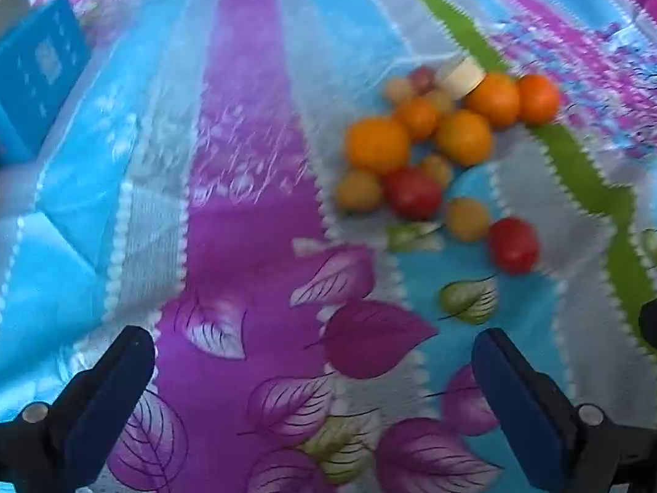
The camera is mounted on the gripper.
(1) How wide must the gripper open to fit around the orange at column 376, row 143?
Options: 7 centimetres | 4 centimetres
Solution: 4 centimetres
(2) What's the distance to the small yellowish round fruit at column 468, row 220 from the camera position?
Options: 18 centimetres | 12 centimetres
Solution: 18 centimetres
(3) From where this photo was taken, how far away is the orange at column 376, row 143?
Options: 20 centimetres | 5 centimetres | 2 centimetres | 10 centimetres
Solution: 20 centimetres
